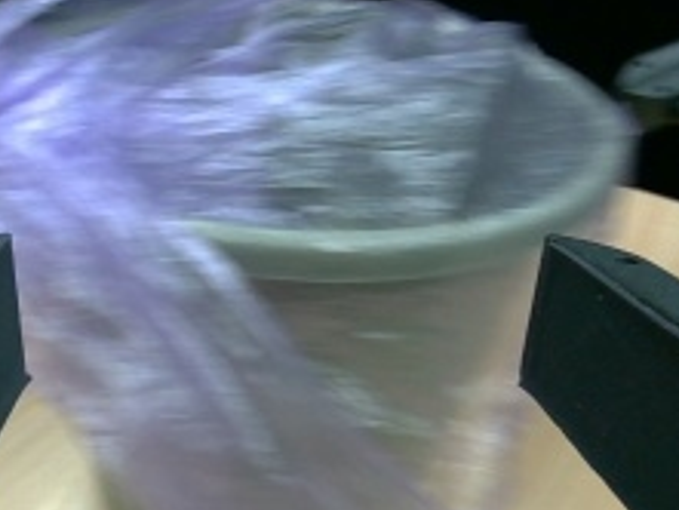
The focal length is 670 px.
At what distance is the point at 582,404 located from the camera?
0.093 meters

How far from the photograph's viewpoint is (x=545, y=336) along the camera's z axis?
10.0 centimetres

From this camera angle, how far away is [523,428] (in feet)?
1.275

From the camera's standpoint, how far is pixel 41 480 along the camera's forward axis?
0.307 metres

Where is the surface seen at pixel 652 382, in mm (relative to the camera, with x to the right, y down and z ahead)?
(34, 14, 81)

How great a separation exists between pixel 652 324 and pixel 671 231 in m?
0.563

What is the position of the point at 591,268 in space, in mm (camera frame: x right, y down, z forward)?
(31, 2, 91)

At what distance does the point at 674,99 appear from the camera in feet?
0.830

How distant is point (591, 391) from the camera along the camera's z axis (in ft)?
0.298

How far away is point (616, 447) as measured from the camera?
0.087 metres

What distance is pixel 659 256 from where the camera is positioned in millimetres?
558

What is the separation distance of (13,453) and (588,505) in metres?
0.290

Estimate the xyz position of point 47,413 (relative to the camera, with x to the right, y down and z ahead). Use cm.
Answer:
(-15.8, 8.6, 34.1)

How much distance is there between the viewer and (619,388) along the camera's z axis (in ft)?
0.282
